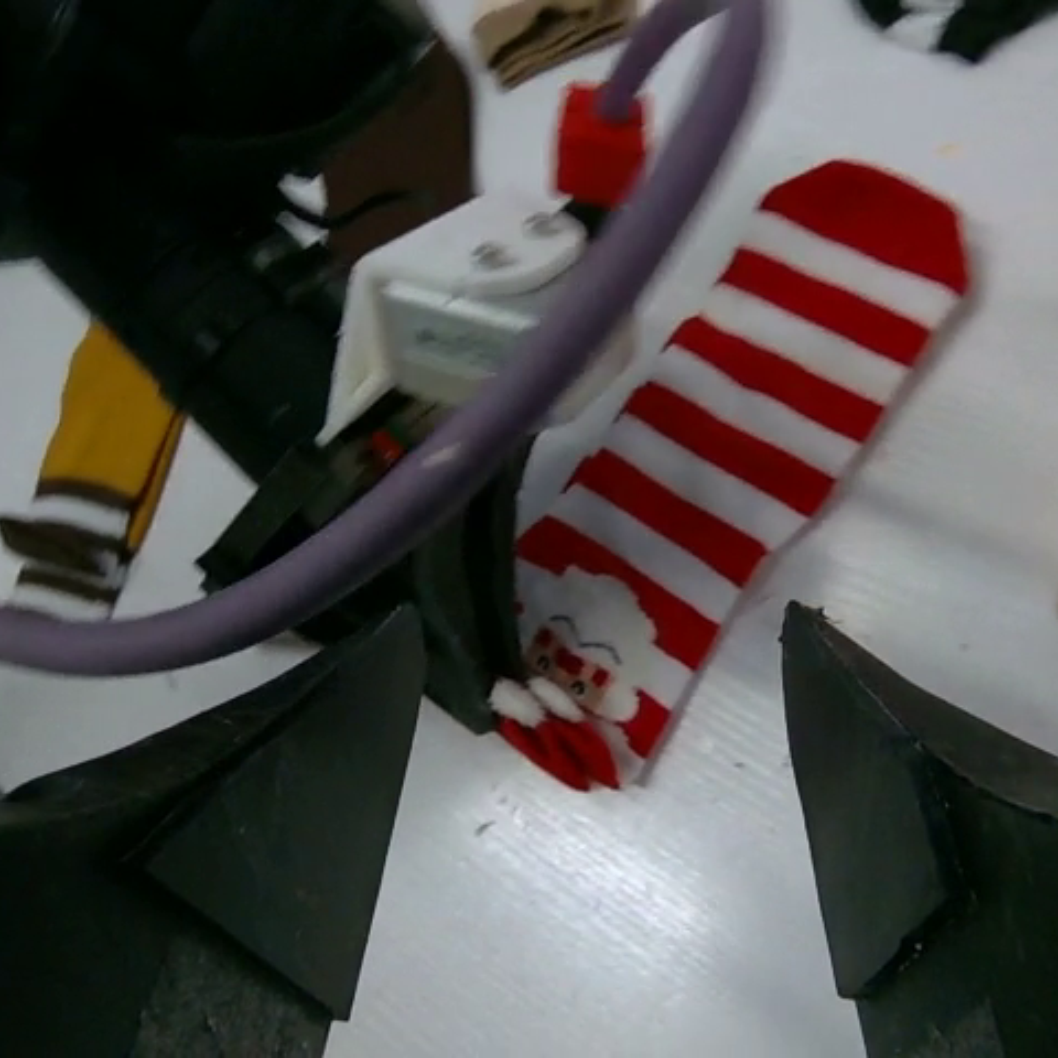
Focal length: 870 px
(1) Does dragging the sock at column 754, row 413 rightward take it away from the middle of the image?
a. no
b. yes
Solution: b
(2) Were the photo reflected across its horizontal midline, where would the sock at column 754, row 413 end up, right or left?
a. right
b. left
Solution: a
